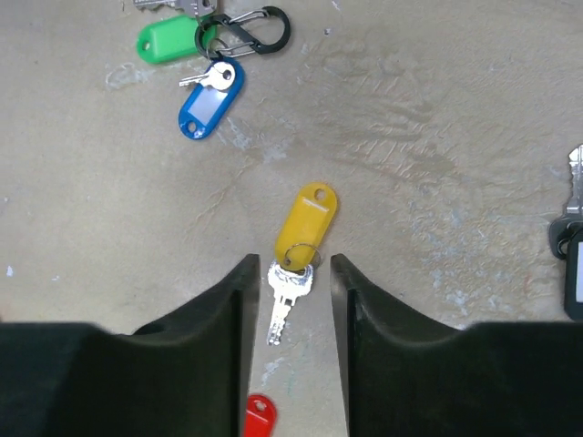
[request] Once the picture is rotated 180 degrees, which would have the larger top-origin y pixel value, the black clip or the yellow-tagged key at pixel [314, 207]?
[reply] the black clip
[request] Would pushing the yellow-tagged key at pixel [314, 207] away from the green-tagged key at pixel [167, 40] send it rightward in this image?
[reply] yes
